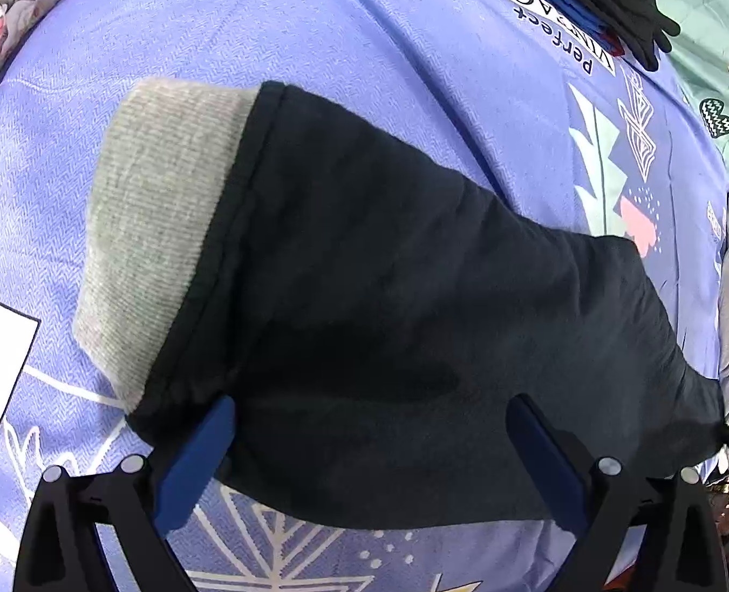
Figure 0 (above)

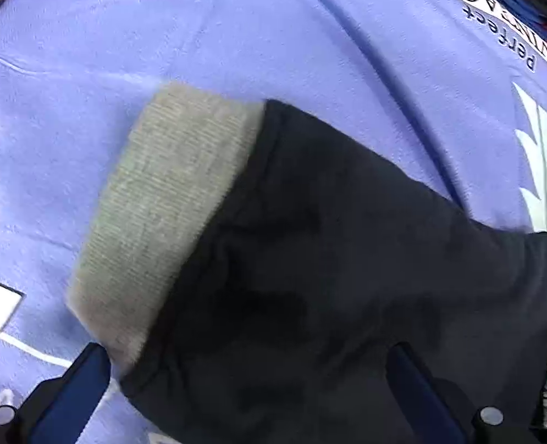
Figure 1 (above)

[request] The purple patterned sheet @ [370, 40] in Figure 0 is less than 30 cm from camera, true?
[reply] yes
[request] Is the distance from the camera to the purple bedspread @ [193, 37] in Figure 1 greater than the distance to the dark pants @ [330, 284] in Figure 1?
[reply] yes
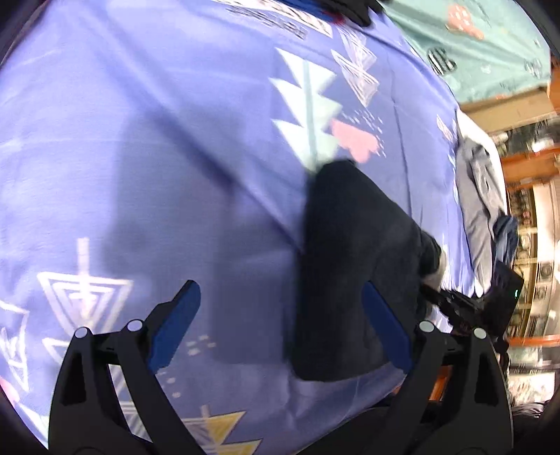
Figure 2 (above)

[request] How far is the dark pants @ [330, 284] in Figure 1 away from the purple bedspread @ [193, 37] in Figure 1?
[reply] around 15.3 cm
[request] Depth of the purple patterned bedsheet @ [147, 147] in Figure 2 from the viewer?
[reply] around 12.6 cm
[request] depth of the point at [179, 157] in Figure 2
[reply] around 13.9 cm
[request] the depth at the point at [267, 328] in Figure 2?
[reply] around 17.1 cm
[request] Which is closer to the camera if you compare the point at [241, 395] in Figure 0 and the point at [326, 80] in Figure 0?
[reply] the point at [241, 395] in Figure 0
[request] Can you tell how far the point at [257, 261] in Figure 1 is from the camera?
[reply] around 13.4 cm
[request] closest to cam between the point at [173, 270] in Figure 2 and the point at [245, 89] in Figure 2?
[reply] the point at [173, 270] in Figure 2
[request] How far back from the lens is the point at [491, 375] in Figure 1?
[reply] around 15.5 cm
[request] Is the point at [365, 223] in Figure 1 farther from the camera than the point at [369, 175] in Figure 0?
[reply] yes
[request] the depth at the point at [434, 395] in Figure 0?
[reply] around 12.9 cm
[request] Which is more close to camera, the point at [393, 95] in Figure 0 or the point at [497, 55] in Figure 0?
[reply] the point at [393, 95] in Figure 0
